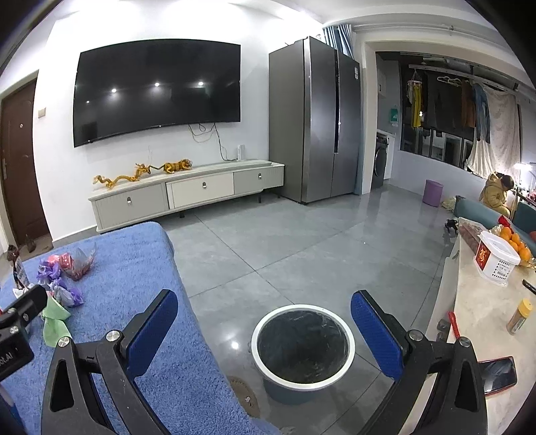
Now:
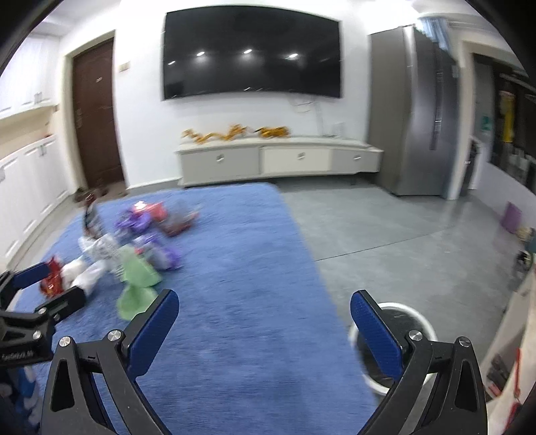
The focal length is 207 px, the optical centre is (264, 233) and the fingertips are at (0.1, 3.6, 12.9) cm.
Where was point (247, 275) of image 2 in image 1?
[126, 301]
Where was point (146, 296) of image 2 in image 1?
[62, 327]
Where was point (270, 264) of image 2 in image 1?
[142, 290]
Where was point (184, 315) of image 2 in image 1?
[85, 337]
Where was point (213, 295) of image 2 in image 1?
[104, 319]
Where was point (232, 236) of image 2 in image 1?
[119, 272]
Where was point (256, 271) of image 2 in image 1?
[132, 297]
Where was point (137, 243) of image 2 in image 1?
[51, 288]
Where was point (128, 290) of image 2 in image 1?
[49, 325]
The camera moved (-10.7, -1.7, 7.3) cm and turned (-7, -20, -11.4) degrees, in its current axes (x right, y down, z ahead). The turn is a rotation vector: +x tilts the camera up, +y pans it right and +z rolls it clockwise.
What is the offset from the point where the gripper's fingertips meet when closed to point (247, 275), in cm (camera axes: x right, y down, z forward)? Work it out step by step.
In image 1: (126, 301)
Lens distortion: too large to triangulate
Depth by eye: about 25.7 cm
Right of the camera = (x - centre x) * depth / focal length = (247 - 264) * 25.7 / 207 = -2.1 cm
Down from the camera = (y - centre y) * depth / focal length = (275 - 233) * 25.7 / 207 = 5.2 cm
From the fingertips = (right, down, depth) - fingertips = (-2.1, 5.2, 25.7) - (0.1, 3.6, 12.9) = (-2.2, 1.6, 12.8) cm
Between the fingers? no
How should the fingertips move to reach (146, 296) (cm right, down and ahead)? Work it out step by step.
In image 1: (62, 327)
Lens distortion: too large to triangulate
Depth by eye: about 20.1 cm
Right of the camera: about -13.5 cm
Down from the camera: about 7.3 cm
From the fingertips = (right, down, depth) - fingertips = (-13.5, 7.3, 20.1) - (0.1, 3.6, 12.9) = (-13.6, 3.7, 7.2) cm
Between the fingers? no
